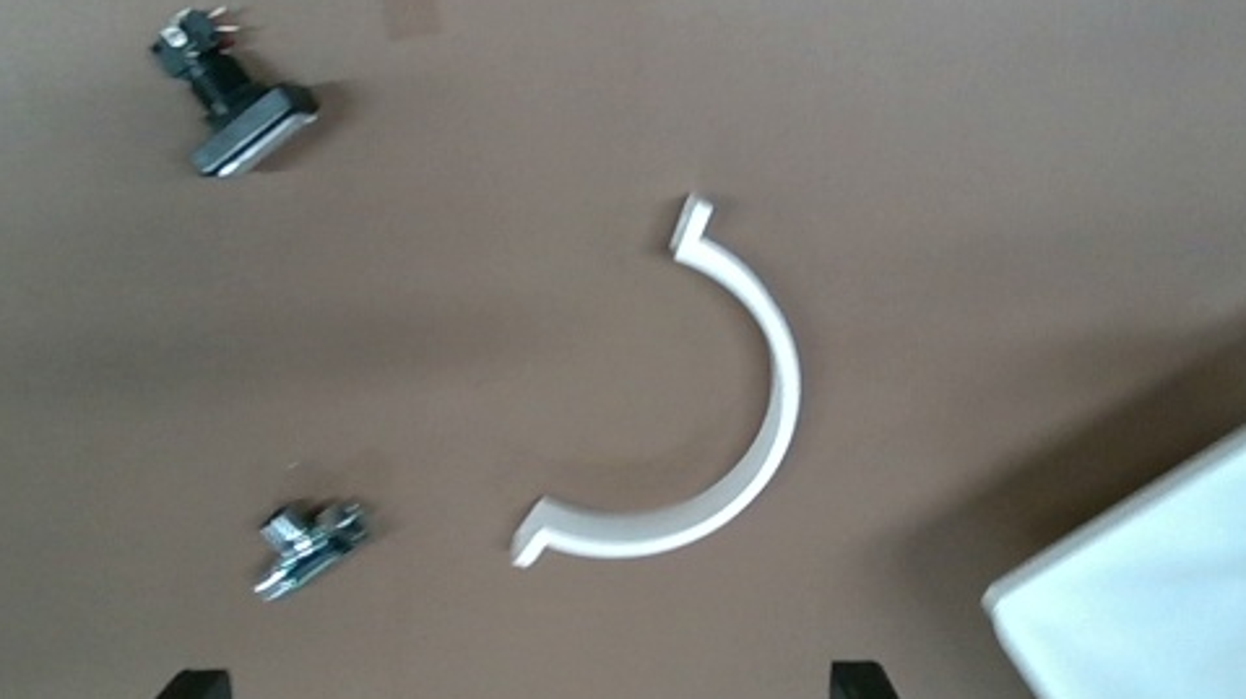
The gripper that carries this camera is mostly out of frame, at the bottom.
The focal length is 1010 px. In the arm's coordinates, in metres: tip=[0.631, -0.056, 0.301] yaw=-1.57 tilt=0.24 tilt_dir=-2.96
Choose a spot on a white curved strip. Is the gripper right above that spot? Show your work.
White curved strip: at (607, 536)
Going straight down, the gripper lands at: (547, 231)
Gap right in the picture ≈ 0.024 m
Gap up in the picture ≈ -0.151 m
Picture right, in the arm's axes = (cos(yaw), sin(yaw)) = (cos(-1.57), sin(-1.57)) = (0.001, -1.000)
Picture up, in the arm's axes = (-sin(yaw), cos(yaw)) = (1.000, 0.001)
Move = gap right * picture right + gap up * picture up = 0.024 * (0.001, -1.000) + (-0.151) * (1.000, 0.001) = (-0.151, -0.024) m
Target = tip + move = (0.631, -0.056) + (-0.151, -0.024) = (0.480, -0.080) m
Distance to move = sqrt((-0.151)^2 + (-0.024)^2) = 0.153 m
Lined up (within 0.02 m)? 0.153 >= 0.02, so no
